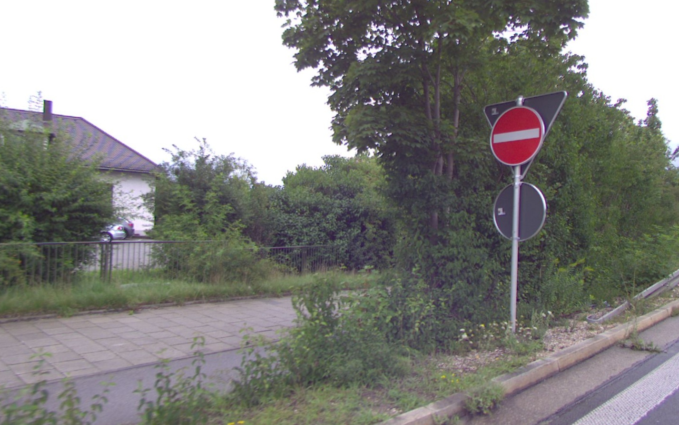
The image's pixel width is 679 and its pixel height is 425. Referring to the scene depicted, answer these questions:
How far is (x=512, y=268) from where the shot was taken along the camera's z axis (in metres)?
8.03

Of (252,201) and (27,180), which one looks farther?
(252,201)

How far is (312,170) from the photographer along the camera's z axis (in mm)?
17133

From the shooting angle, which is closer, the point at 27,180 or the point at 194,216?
the point at 27,180

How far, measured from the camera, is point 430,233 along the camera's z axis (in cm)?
663

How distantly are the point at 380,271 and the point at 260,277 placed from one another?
6.82 m

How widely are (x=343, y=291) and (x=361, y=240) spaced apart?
342 centimetres

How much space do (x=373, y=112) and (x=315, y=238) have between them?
9.71 m

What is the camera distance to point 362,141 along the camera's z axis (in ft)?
19.1

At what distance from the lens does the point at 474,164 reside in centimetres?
728

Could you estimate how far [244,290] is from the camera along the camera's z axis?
10299mm

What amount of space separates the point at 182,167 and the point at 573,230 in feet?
30.4

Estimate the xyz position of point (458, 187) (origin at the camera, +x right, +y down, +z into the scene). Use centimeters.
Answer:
(182, -37, 720)

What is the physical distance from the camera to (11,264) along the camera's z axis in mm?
8530

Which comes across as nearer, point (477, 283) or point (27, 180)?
point (477, 283)

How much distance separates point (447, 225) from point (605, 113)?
7.41 metres

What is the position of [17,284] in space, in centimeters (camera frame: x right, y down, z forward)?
(-511, 109, 759)

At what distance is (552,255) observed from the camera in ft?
27.2

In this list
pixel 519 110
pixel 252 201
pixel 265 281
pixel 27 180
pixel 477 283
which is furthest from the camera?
pixel 252 201

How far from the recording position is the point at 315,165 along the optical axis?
17.0 metres

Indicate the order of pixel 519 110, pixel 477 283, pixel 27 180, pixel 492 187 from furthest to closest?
pixel 27 180, pixel 492 187, pixel 477 283, pixel 519 110

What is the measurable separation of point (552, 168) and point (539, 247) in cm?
139

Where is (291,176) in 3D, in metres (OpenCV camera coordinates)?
(-1.75, -1.27, 17.42)
